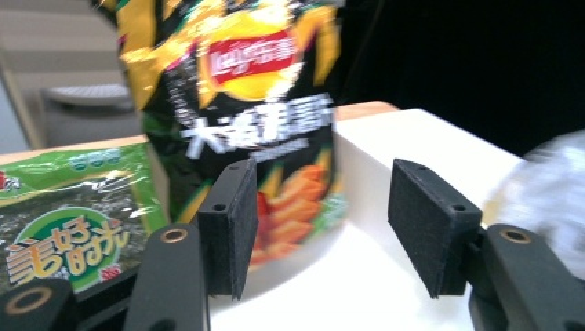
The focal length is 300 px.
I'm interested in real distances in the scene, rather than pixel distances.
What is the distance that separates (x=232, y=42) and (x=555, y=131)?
4.162ft

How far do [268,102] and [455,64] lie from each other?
53.18 inches

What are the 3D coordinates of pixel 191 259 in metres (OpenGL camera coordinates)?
(-0.020, -0.018, -0.057)

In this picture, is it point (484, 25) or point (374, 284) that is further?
point (484, 25)

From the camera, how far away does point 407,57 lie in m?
1.463

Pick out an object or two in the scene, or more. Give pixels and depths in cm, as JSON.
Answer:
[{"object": "white tray", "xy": [359, 276], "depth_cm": 24.7}, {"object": "green seaweed packet", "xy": [61, 213], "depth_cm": 16.9}]

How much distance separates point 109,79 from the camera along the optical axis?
1197 millimetres

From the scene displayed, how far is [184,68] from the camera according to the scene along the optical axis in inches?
6.37

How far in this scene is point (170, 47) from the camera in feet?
0.525

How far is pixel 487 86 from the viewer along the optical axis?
3.852 ft

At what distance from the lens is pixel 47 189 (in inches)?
6.64

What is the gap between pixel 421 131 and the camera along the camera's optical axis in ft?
1.723

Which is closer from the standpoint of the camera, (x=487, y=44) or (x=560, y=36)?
(x=560, y=36)

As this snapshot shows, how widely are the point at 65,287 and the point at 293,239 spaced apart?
0.554 feet

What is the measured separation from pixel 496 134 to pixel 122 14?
1368mm

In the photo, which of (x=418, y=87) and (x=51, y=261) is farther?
(x=418, y=87)

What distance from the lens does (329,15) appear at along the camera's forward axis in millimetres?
208

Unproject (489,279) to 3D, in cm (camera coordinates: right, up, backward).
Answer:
(4.2, -2.4, -6.3)
